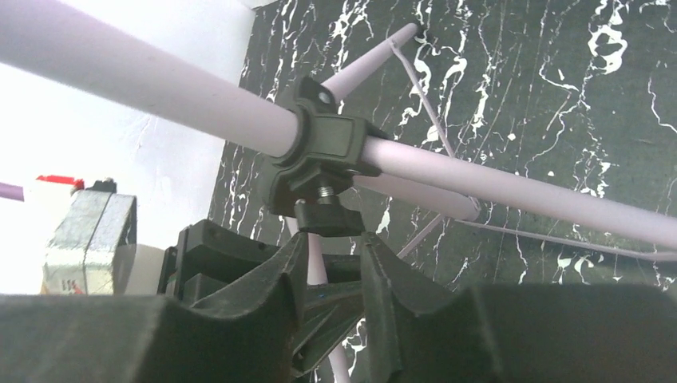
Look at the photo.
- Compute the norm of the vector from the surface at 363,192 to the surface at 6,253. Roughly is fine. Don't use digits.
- fifty-one centimetres
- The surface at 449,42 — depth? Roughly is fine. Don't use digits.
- thirty-eight centimetres
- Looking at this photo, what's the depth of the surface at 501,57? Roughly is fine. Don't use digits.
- thirty-four centimetres
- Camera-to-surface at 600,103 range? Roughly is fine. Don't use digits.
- twenty-eight centimetres
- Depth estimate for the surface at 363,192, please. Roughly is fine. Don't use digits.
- forty-two centimetres
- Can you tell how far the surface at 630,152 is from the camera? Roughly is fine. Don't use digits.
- twenty-six centimetres
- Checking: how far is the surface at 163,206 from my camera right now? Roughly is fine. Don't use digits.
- sixty-three centimetres
